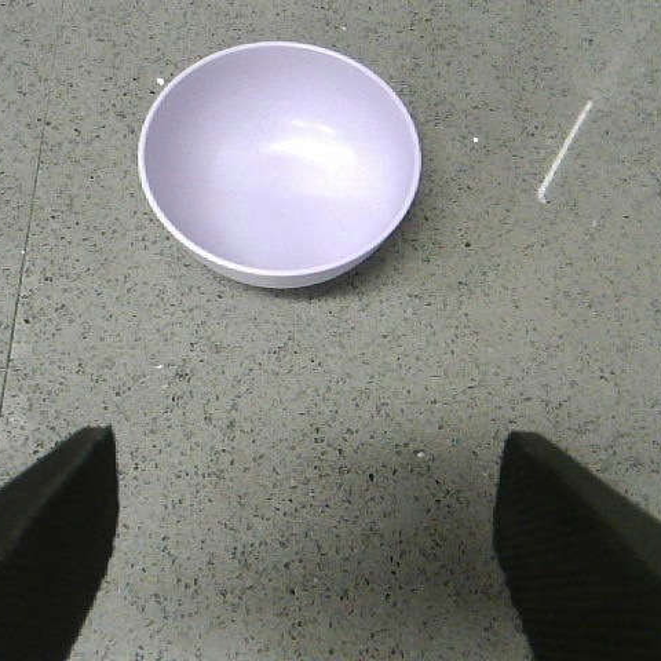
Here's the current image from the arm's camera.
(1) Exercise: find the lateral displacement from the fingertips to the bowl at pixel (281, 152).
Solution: left 15 millimeters
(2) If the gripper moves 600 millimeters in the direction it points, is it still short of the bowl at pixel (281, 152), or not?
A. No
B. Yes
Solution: A.
